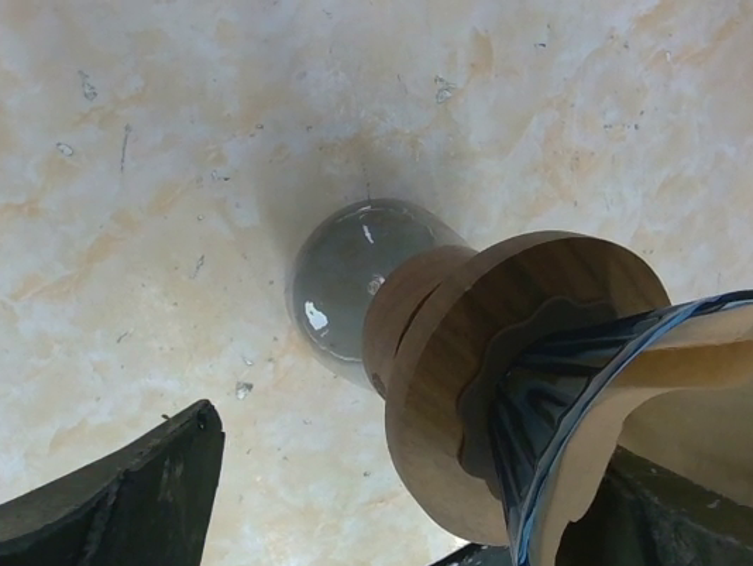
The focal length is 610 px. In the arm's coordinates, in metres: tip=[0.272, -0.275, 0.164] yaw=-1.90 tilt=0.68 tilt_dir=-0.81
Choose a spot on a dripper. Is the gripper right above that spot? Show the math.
Dripper: pixel (535, 410)
Spot straight below the gripper: (261, 296)
Offset right in the picture ≈ 0.032 m
Offset up in the picture ≈ 0.006 m (measured in the arm's xy plane; from this camera angle, the point appears below the landing spot)
Picture right, in the arm's axes = (cos(yaw), sin(yaw)) = (cos(-1.90), sin(-1.90)) = (-0.323, -0.946)
Picture up, in the arm's axes = (-sin(yaw), cos(yaw)) = (0.946, -0.323)
Move = offset right × picture right + offset up × picture up = 0.032 × (-0.323, -0.946) + 0.006 × (0.946, -0.323) = (-0.005, -0.032) m
Target = tip + move = (0.272, -0.275) + (-0.005, -0.032) = (0.267, -0.307) m
Distance to move = √((-0.005)² + (-0.032)²) = 0.032 m
Lined up (within 0.02 m)? 0.032 ≥ 0.02, so no
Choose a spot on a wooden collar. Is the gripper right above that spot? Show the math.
Wooden collar: pixel (456, 353)
Spot straight below the gripper: (261, 296)
Offset right in the picture ≈ 0.026 m
Offset up in the picture ≈ 0.011 m (measured in the arm's xy plane; from this camera angle, the point appears below the landing spot)
Picture right, in the arm's axes = (cos(yaw), sin(yaw)) = (cos(-1.90), sin(-1.90)) = (-0.323, -0.946)
Picture up, in the arm's axes = (-sin(yaw), cos(yaw)) = (0.946, -0.323)
Move = offset right × picture right + offset up × picture up = 0.026 × (-0.323, -0.946) + 0.011 × (0.946, -0.323) = (0.002, -0.028) m
Target = tip + move = (0.272, -0.275) + (0.002, -0.028) = (0.274, -0.303) m
Distance to move = √(0.002² + (-0.028)²) = 0.028 m
Lined up (within 0.02 m)? 0.028 ≥ 0.02, so no
